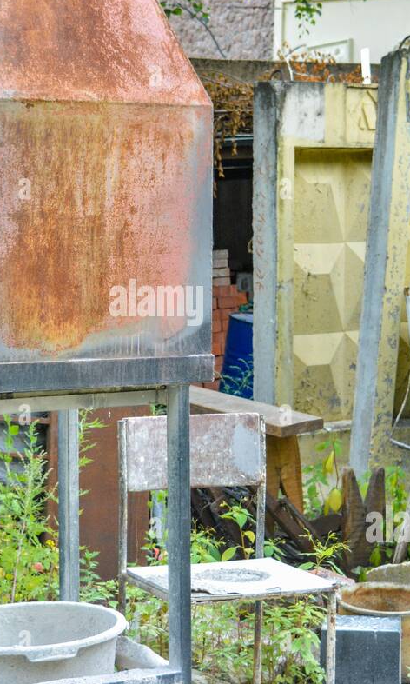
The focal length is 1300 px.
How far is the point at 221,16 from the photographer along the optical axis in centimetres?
1486

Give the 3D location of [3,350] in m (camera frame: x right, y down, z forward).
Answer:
(-0.62, 0.03, 3.98)

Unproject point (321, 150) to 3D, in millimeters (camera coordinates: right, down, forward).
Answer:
(726, -1189, 8113)

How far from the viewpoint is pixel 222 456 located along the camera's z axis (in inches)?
214

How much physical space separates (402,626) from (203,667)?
0.89 meters

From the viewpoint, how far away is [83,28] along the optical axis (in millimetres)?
4142

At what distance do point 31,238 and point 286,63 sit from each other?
4730mm

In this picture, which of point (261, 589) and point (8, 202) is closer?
point (8, 202)

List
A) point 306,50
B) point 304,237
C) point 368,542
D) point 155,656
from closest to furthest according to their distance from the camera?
point 155,656, point 368,542, point 304,237, point 306,50

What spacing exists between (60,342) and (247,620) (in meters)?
2.11

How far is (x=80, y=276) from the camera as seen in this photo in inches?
161

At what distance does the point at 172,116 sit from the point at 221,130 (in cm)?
528

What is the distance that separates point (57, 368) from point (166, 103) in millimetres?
932

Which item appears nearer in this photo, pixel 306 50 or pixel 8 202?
pixel 8 202

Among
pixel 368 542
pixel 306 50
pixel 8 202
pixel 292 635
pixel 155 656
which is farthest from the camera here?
pixel 306 50

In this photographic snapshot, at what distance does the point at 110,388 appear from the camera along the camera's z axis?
425 centimetres

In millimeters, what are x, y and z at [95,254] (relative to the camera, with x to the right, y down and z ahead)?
(-349, -279, 4119)

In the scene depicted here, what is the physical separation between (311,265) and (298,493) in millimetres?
1790

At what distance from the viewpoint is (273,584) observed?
4930mm

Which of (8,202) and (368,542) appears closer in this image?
(8,202)

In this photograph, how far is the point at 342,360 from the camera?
27.2 feet

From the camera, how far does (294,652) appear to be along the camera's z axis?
552 cm

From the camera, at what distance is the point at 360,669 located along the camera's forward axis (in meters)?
5.47
